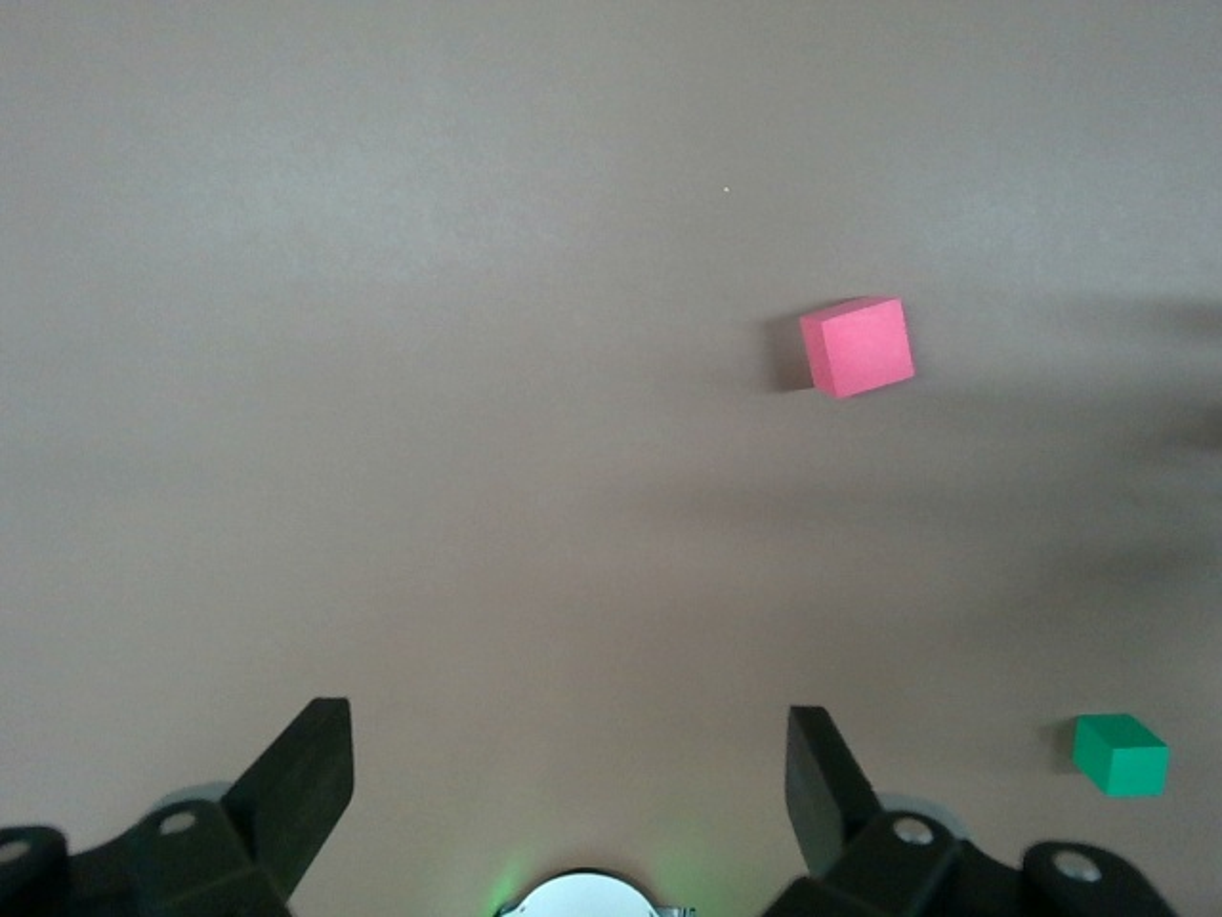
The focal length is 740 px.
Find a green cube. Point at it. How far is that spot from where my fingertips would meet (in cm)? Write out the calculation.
Where the fingertips would meet: at (570, 746), depth: about 16.4 cm
Green cube: at (1121, 755), depth: about 63.9 cm
Forward = object depth - fingertip depth = 63.9 - 16.4 = 47.5 cm
Right of the fingertips: about 45.0 cm
Down from the fingertips: about 18.9 cm
Straight-line distance = sqrt(forward^2 + right^2 + down^2) = sqrt(47.5^2 + 45.0^2 + 18.9^2) = 68.1 cm
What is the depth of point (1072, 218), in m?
0.57
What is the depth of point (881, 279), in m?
0.58
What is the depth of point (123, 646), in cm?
65.6
